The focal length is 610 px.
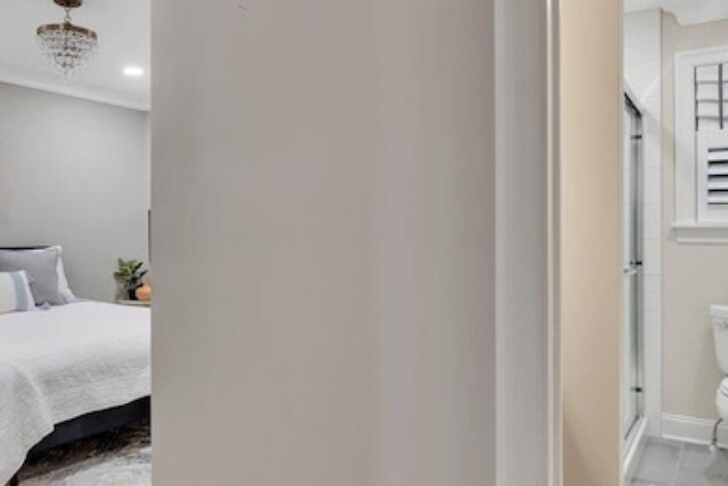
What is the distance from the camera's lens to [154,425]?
1.64 meters

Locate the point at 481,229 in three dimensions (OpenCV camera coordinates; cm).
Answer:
(22, -3, 120)

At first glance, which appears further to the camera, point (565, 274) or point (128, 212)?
point (128, 212)

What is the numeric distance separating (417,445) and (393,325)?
0.24 m

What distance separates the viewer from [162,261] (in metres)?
1.61

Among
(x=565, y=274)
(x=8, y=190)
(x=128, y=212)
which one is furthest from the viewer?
(x=128, y=212)

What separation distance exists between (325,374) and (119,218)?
4806mm

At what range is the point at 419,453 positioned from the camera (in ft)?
4.15

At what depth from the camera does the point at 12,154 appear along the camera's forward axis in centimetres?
465

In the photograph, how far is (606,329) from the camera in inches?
91.6

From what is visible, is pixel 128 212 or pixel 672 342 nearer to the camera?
pixel 672 342

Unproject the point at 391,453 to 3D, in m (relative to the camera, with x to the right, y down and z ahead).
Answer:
(0.05, 0.44, 1.30)

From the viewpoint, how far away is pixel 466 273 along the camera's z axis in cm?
121

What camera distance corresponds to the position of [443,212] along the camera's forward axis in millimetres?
1233

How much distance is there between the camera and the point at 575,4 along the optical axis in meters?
2.30

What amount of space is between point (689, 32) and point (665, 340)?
172cm

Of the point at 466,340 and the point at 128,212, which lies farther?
the point at 128,212

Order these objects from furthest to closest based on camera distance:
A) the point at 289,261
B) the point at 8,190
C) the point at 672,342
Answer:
the point at 8,190
the point at 672,342
the point at 289,261

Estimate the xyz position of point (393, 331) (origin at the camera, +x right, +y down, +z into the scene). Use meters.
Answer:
(0.06, 0.18, 1.28)

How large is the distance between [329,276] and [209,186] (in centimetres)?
41

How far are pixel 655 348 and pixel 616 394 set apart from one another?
1.50 m

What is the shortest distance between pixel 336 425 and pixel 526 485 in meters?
0.41

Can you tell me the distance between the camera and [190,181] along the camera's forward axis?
1.55 metres
